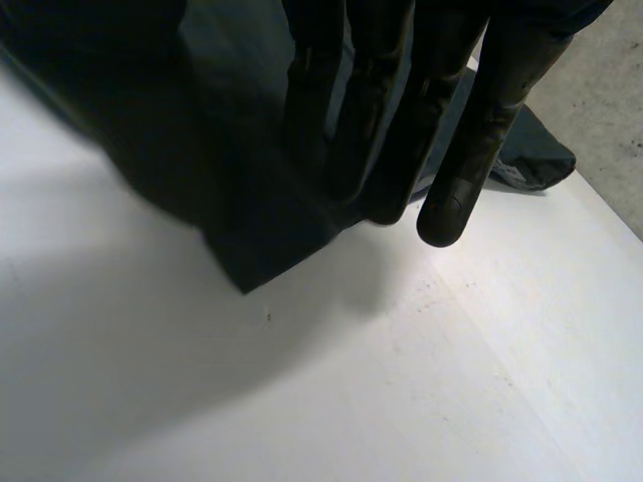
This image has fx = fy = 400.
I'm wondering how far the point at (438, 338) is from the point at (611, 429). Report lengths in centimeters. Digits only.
11.7
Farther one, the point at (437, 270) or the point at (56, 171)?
point at (437, 270)
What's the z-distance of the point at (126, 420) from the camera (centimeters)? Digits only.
8.5
